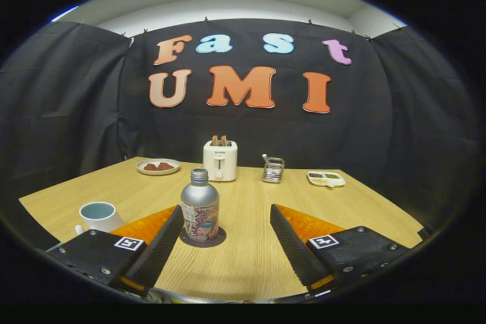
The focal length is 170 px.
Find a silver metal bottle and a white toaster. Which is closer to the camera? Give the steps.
Silver metal bottle: pixel (199, 206), depth ≈ 28.2 cm
White toaster: pixel (220, 160), depth ≈ 69.0 cm
Comparison: 28.2 < 69.0
Closer: silver metal bottle
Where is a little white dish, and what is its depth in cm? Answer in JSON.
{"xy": [326, 178], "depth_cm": 66.9}
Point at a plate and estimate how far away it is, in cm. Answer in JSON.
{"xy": [158, 166], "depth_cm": 84.6}
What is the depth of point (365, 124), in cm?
74.1
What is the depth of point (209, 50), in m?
0.909
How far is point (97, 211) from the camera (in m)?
0.263
